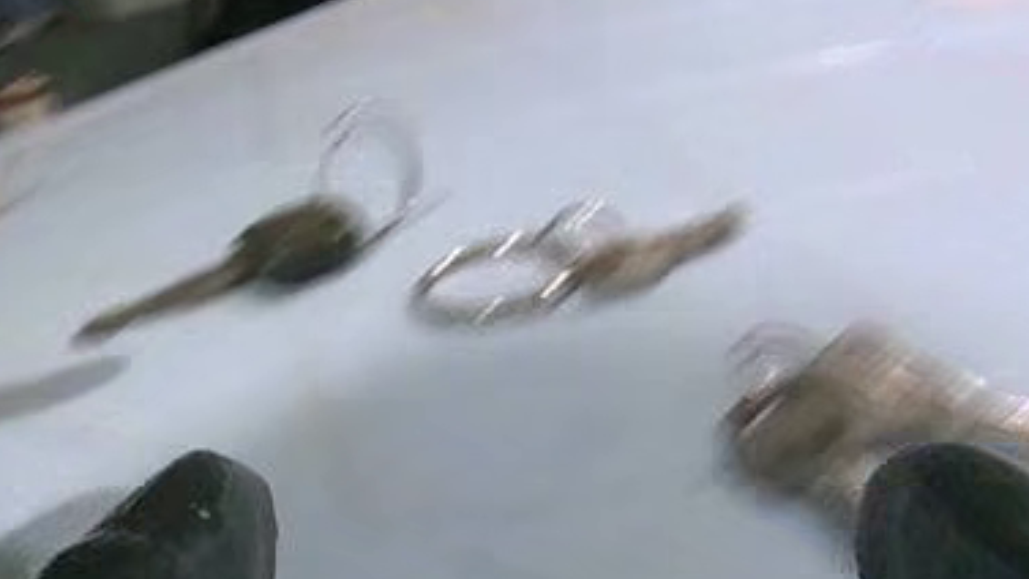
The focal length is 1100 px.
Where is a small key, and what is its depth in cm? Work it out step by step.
Pixel: (309, 238)
Opposite edges: (78, 333), (362, 219)
Apparent size = sqrt((362 - 78)**2 + (333 - 219)**2) = 306 px
True size ~ 7.7 cm
Depth = focal length * true size / apparent size = 1100 * 7.7 / 306 = 27.7 cm
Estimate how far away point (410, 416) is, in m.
0.221
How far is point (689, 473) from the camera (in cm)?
19.0
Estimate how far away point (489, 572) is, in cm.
17.8
